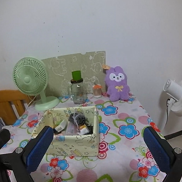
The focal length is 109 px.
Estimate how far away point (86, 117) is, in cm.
40.2
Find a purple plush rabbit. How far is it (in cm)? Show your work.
Position in the image: (117, 84)
Edges: (107, 86), (127, 82)
Size in the image = sqrt((127 - 107)^2 + (86 - 82)^2) = 20 px
Physical size ≈ 12.2 cm
Depth = focal length * physical size / size in the image = 109 * 12.2 / 20 = 66.5 cm
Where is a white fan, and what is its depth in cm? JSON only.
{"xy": [181, 97], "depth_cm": 58.4}
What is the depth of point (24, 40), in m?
0.57
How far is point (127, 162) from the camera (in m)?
0.27
